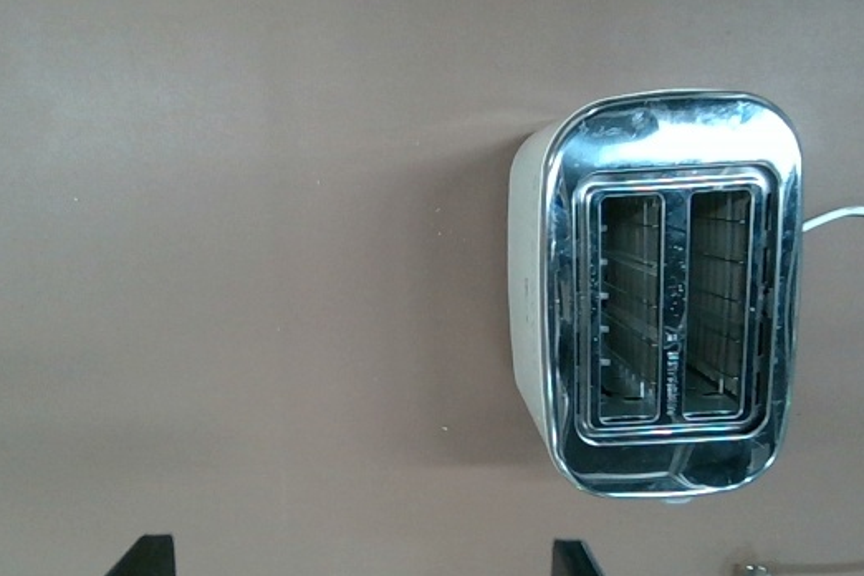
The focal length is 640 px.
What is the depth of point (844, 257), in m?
0.55
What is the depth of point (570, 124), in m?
0.36
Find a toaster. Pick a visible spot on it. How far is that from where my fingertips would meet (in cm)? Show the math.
Where the fingertips would meet: pixel (369, 553), depth ≈ 16.4 cm
Toaster: pixel (671, 308), depth ≈ 37.9 cm
Ahead = object depth - fingertip depth = 37.9 - 16.4 = 21.5 cm
Right of the fingertips ≈ 16.5 cm
Down from the fingertips ≈ -6.7 cm
Distance = √(ahead² + right² + down²) = √(21.5² + 16.5² + (-6.7)²) = 27.9 cm
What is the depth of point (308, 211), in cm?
54.6
